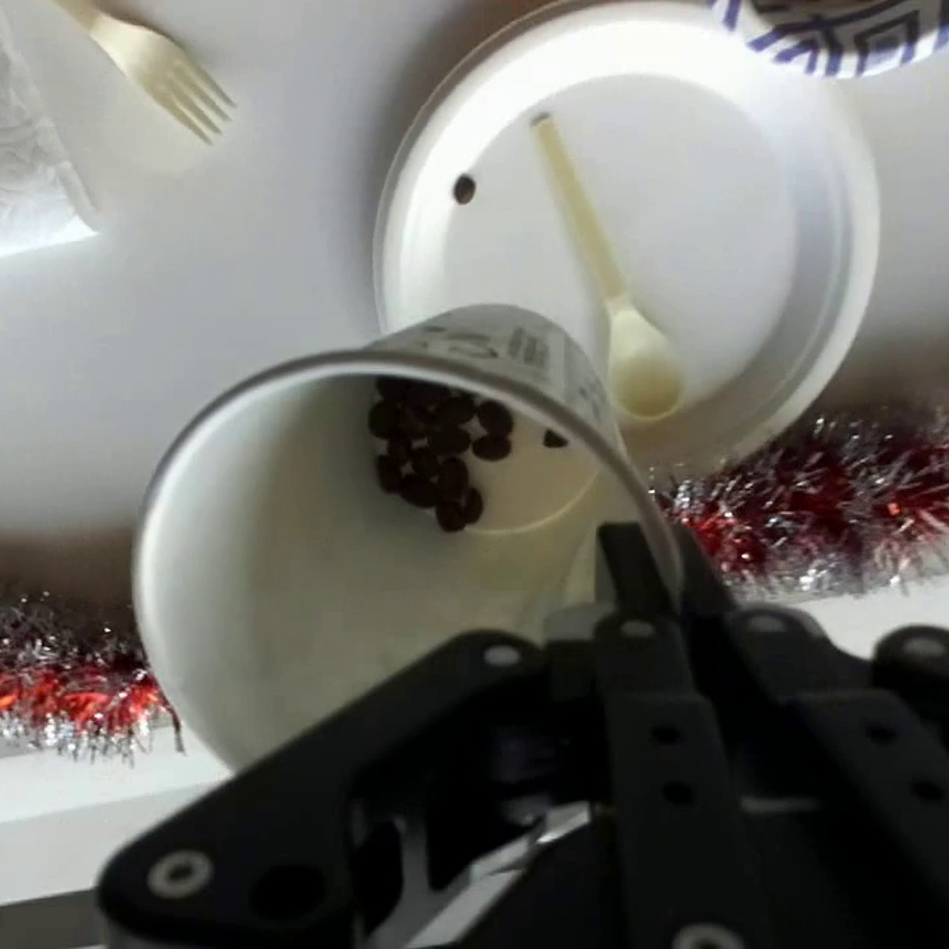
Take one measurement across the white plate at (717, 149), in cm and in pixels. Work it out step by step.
True size: about 21.9 cm
Edge pixels: (427, 105), (855, 330)
Size in pixels = sqrt((855 - 427)^2 + (330 - 105)^2) = 484 px
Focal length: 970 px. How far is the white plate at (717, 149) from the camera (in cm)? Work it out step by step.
Depth = focal length * true size / size in pixels = 970 * 21.9 / 484 = 43.9 cm
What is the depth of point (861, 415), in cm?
47.9
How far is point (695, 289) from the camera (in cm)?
45.4
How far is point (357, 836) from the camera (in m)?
0.10
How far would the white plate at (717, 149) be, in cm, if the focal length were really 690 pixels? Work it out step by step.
Depth = focal length * true size / size in pixels = 690 * 21.9 / 484 = 31.2 cm
